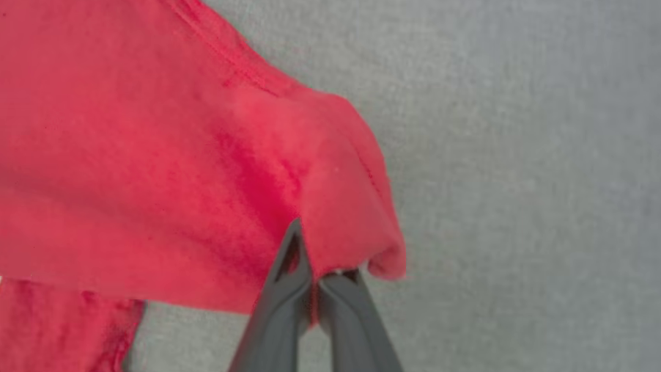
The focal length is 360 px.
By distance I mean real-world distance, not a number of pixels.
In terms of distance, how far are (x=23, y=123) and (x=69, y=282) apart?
0.084m

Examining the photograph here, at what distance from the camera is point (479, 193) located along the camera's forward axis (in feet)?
0.636

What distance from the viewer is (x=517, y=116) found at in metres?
0.203

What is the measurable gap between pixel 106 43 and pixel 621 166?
294 millimetres

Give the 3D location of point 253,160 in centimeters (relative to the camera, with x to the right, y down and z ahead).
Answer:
(-3.8, -1.3, 17.3)

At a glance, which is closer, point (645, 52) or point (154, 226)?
point (154, 226)

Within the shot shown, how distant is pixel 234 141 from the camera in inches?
6.94

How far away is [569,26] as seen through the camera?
0.219m

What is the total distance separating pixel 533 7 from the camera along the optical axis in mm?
217

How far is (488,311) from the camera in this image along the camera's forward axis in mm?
188

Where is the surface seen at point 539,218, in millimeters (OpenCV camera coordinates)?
(114, 18, 198)

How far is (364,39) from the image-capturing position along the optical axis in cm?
19.6

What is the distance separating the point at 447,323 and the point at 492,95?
125 millimetres

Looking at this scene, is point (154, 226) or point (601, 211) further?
point (601, 211)

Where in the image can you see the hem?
(356, 240)

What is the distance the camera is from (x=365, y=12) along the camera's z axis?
199 millimetres

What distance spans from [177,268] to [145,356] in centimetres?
4.8

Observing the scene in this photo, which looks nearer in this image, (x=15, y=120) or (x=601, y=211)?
(x=15, y=120)
